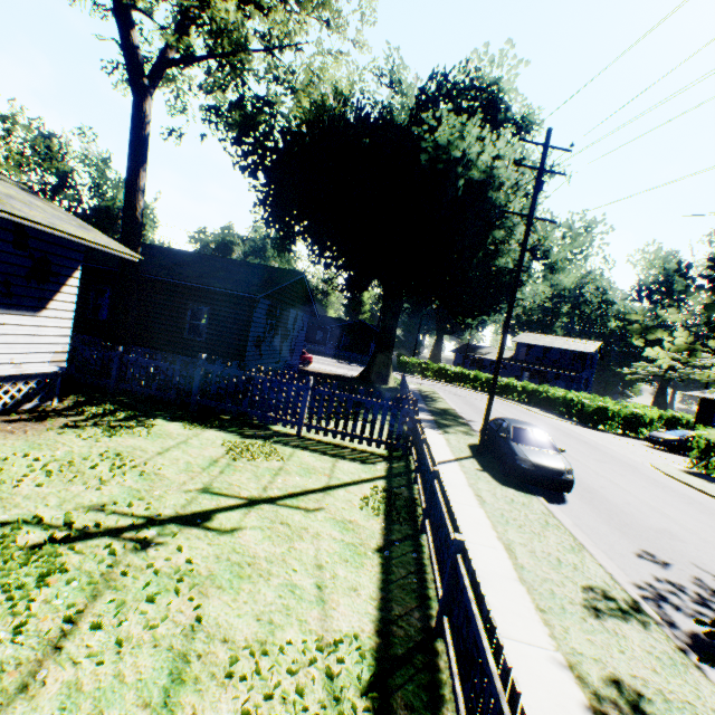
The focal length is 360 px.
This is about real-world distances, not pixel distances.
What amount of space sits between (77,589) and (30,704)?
1327 mm

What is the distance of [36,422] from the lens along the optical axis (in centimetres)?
857

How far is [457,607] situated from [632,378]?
10.2ft

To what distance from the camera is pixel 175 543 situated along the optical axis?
5254 mm

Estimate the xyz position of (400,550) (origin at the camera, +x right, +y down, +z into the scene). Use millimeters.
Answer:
(750, 3359, 6230)

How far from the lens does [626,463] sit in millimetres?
17719

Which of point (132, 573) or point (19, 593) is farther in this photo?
point (132, 573)

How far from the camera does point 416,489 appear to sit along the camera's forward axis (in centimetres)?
907

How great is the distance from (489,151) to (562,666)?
22496 mm

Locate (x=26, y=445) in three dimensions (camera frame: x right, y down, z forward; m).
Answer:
(-6.82, 1.80, 7.36)

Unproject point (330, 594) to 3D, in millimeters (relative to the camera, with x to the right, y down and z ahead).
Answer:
(-370, 3209, 4832)

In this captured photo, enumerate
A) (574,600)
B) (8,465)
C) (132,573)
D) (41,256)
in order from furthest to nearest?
(41,256) → (8,465) → (574,600) → (132,573)

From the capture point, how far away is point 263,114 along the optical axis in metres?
15.5

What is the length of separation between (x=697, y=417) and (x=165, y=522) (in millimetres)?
47665

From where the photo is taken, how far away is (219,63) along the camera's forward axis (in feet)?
49.8

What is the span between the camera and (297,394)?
11.8 meters

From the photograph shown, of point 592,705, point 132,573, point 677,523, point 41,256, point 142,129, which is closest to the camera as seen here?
point 592,705

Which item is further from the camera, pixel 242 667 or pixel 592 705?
pixel 592 705

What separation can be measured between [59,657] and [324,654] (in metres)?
2.53

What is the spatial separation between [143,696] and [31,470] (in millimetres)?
5166

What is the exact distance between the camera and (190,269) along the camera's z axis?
17.4m

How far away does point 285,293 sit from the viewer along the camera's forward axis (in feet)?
66.5

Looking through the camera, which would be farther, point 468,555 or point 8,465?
point 8,465
